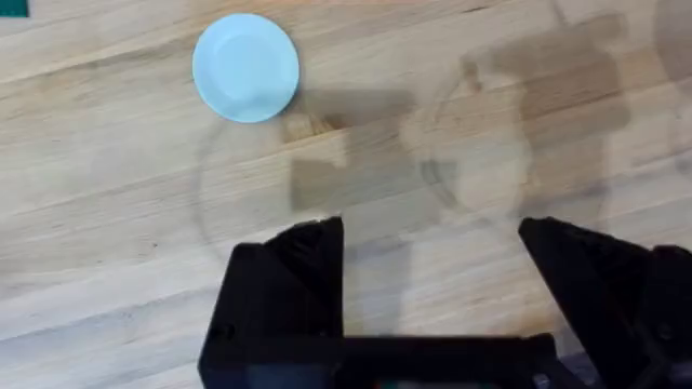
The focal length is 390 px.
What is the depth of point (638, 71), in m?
0.47
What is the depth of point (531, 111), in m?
0.47
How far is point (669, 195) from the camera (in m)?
0.49
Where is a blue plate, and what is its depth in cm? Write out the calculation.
Pixel: (245, 67)
Edges: (191, 68), (298, 68)
Apparent span = 298 - 191 = 107 px
Actual span ≈ 11.6 cm
Depth = focal length × actual span / apparent span = 390 × 11.6 / 107 = 42.3 cm
